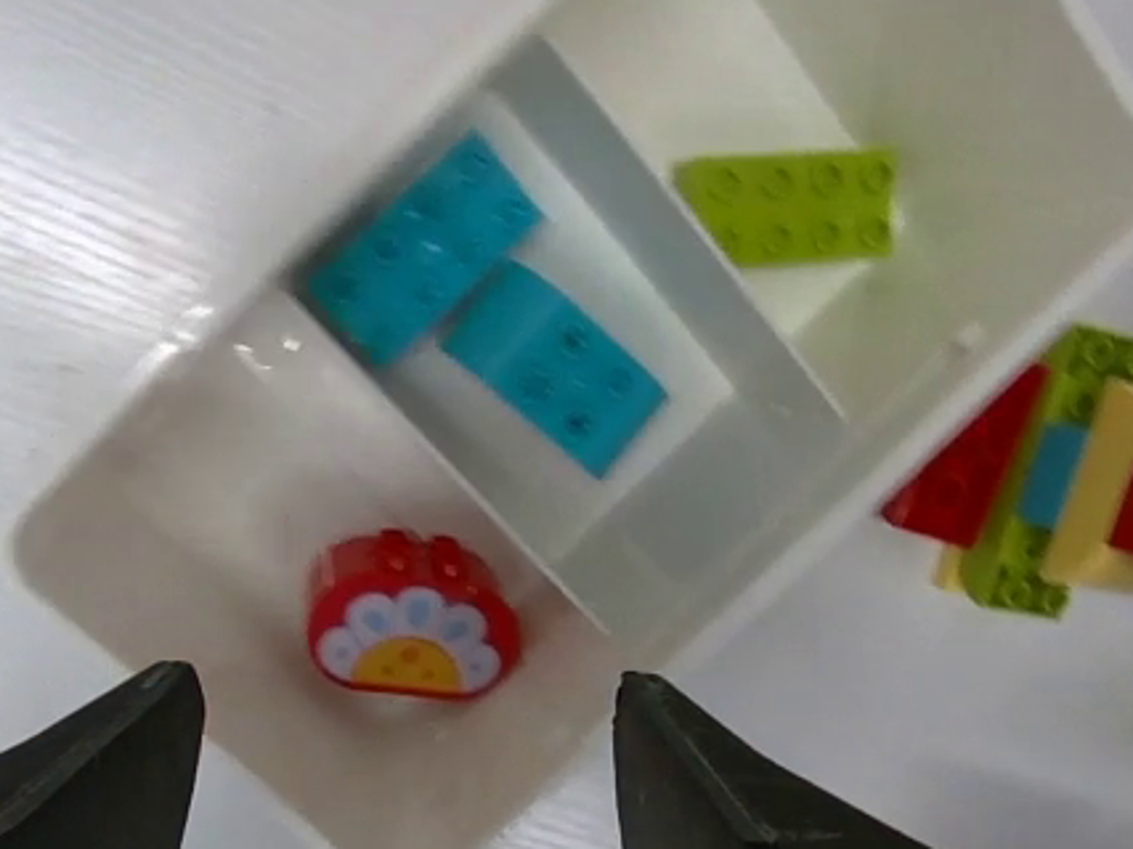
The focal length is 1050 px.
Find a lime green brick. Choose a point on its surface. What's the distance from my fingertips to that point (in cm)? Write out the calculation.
Where the fingertips would meet: at (392, 691), depth: about 14.9 cm
Lime green brick: at (781, 208), depth: about 30.3 cm
Forward = object depth - fingertip depth = 30.3 - 14.9 = 15.4 cm
Right of the fingertips: about 10.7 cm
Down from the fingertips: about -12.4 cm
Total distance = sqrt(forward^2 + right^2 + down^2) = sqrt(15.4^2 + 10.7^2 + (-12.4)^2) = 22.5 cm
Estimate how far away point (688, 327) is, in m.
0.33
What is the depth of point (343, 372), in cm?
31.5
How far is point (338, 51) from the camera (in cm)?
29.4
